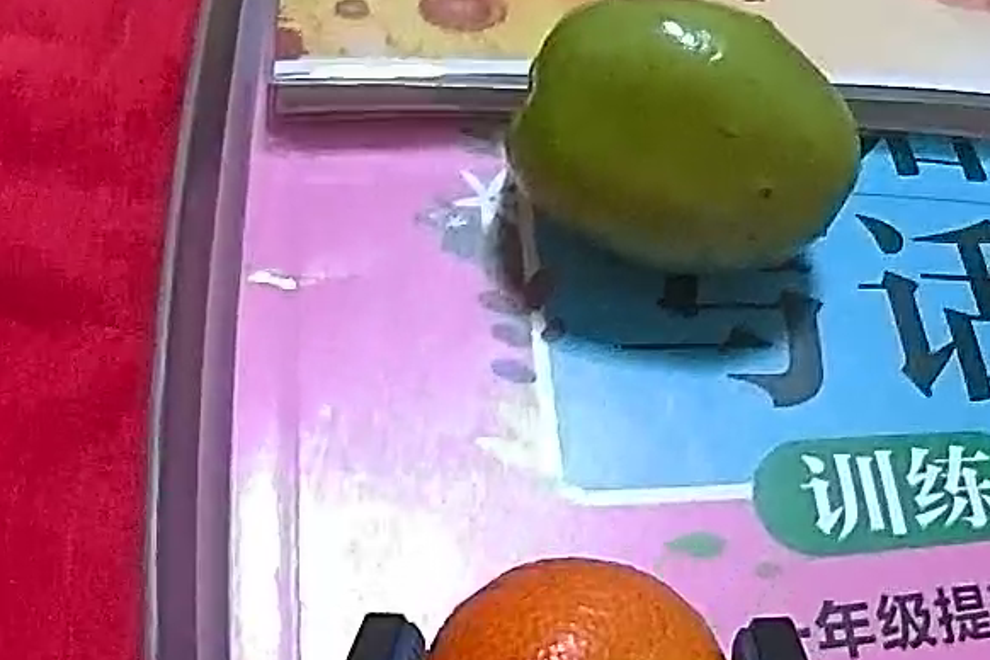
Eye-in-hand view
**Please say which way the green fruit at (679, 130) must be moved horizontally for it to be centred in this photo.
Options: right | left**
left

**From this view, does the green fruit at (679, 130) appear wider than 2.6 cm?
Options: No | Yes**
Yes

